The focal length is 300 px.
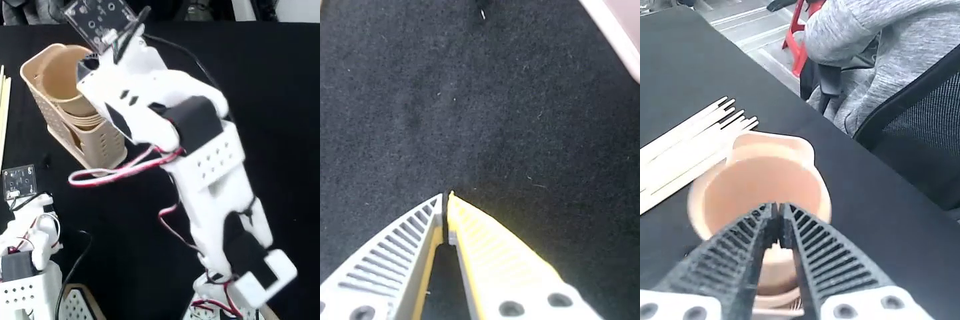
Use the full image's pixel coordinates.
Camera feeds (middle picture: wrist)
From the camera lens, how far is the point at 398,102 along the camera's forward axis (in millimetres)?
137

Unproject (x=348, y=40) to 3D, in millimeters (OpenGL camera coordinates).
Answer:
(-62, 56, -138)

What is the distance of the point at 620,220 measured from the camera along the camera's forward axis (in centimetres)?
13.3

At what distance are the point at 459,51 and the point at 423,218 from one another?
7.9 cm

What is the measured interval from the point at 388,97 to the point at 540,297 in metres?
0.105

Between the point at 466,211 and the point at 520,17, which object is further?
the point at 520,17

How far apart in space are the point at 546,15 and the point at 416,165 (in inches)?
3.68

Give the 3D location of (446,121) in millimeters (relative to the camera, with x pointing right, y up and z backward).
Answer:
(-15, 18, -138)

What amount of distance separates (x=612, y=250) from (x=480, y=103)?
85 millimetres

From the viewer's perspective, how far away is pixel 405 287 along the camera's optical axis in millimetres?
78

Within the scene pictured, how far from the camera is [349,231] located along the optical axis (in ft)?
0.437

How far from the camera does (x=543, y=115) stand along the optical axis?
0.137 metres

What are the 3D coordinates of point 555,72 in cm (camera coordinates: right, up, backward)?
(3.5, 4.0, -14.2)

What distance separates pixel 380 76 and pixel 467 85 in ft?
0.132

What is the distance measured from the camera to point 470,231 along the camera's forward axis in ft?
0.333

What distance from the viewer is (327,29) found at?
13.8cm

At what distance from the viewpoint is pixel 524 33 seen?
0.469 ft

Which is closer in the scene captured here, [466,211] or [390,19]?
[466,211]

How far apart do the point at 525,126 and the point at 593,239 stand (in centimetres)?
5.5

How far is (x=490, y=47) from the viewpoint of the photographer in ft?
0.463
